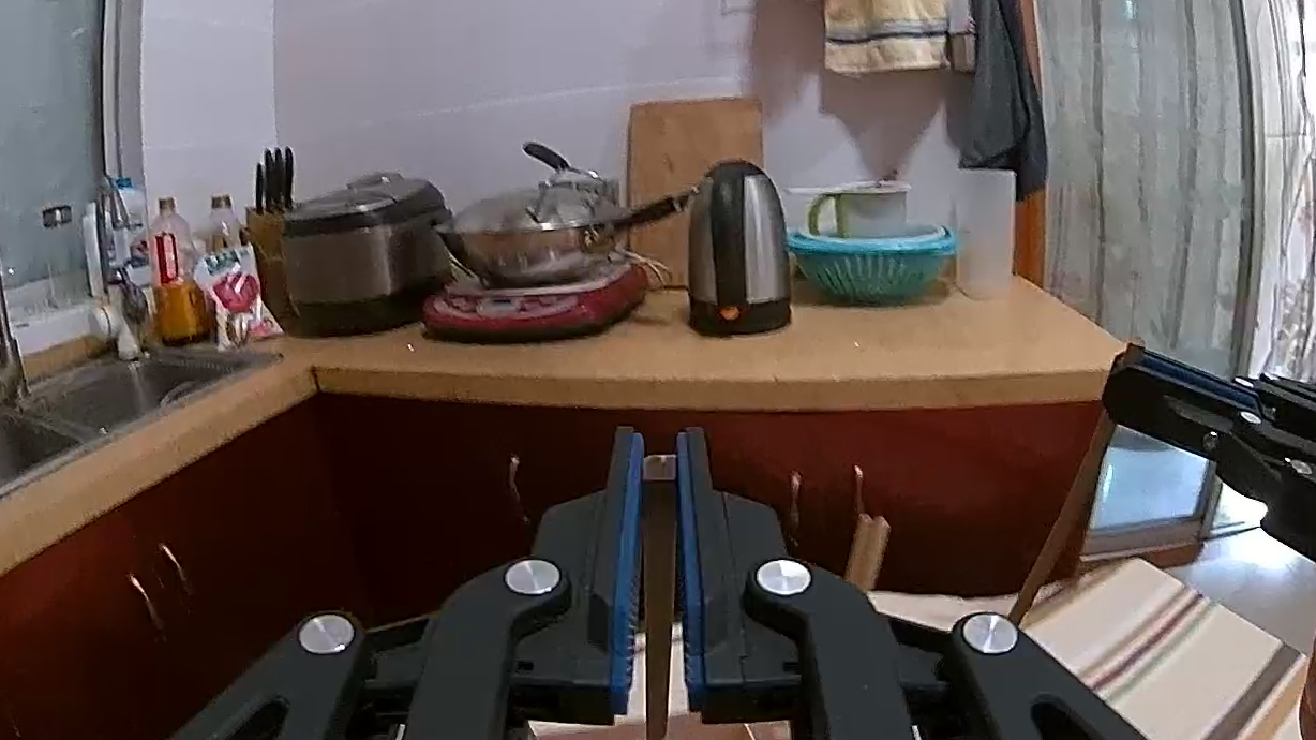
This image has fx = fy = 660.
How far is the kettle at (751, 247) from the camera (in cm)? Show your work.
Real size ≈ 13.4 cm
Opposite edges: (689, 247), (786, 247)
Apparent size = 786 − 689 = 97 px
Depth = focal length × real size ÷ apparent size = 660 × 13.4 ÷ 97 = 91.2 cm
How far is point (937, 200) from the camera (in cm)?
119.4
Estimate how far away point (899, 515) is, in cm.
74.4
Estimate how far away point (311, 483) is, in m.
0.847
